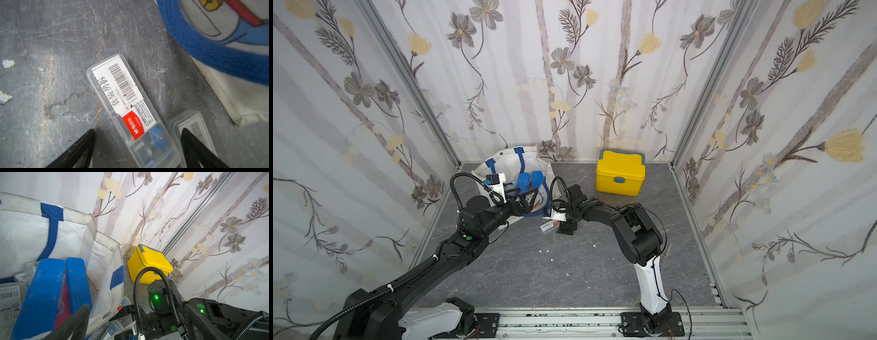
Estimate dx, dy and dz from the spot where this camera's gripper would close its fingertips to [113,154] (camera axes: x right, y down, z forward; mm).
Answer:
(-24, 19, 2)

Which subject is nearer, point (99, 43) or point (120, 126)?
point (120, 126)

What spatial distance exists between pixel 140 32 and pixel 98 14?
55mm

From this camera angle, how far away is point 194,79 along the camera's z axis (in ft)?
0.429

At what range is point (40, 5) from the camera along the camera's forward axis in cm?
10.2

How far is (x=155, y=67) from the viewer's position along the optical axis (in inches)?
4.77

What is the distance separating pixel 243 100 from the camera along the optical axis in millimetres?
116

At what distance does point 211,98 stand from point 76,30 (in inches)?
7.53

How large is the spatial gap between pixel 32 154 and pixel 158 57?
15.6 cm

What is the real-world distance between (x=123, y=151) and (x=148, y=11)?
0.166 m

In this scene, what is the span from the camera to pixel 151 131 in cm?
9.3

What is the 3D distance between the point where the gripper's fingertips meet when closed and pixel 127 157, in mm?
27

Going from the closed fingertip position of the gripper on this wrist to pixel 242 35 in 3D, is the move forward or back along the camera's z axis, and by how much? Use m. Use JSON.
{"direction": "back", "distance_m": 0.033}

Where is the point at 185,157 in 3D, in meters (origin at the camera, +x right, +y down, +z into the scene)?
(0.045, 0.065, 0.087)

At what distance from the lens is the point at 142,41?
12.2 centimetres

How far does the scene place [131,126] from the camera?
8.9 centimetres

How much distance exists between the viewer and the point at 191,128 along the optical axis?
0.101 metres

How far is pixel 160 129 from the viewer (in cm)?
9.5

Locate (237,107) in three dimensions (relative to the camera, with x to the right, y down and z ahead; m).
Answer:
(0.133, 0.032, 0.125)

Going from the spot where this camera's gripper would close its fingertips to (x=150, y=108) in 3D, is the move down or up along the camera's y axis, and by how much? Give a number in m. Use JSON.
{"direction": "up", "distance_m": 0.025}

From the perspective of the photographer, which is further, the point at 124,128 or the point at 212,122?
the point at 212,122

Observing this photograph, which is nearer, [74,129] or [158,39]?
[74,129]

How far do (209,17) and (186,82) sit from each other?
74mm

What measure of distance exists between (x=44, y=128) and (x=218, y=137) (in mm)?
201

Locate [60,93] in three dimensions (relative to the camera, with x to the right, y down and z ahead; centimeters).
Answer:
(-7.7, 1.1, 9.5)
